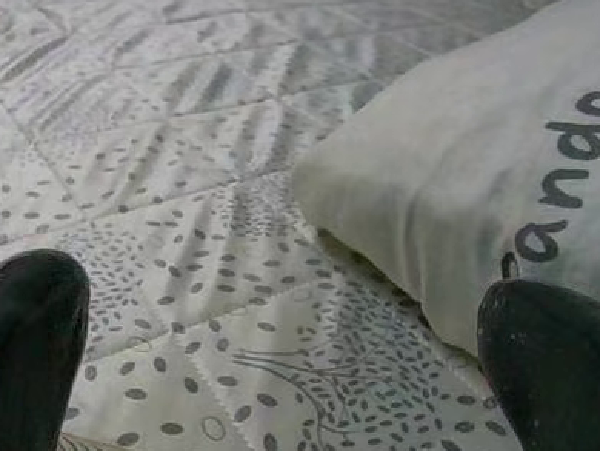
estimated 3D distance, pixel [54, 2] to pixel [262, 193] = 407 mm.
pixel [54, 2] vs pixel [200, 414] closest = Pixel [200, 414].
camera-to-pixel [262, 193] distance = 379 mm.
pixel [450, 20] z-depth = 709 mm.
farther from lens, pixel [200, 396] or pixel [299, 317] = Pixel [299, 317].
